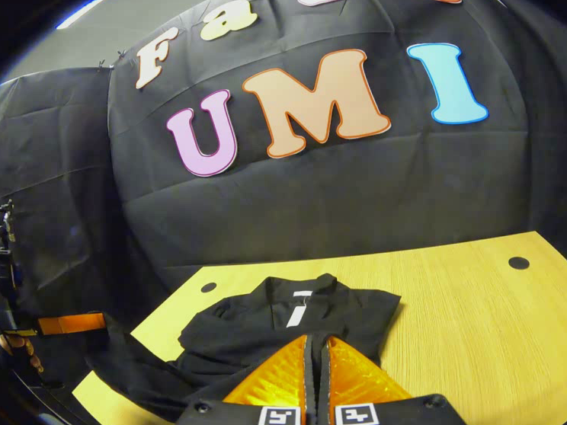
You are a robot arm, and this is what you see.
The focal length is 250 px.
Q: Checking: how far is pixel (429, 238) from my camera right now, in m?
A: about 0.640 m
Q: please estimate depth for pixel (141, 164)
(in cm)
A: about 96.0 cm
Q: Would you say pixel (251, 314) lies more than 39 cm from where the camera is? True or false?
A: true
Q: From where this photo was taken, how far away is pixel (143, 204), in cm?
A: about 102.2 cm
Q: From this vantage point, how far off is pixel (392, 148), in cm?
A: about 61.5 cm
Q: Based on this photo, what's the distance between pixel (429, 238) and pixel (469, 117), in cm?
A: about 42.1 cm
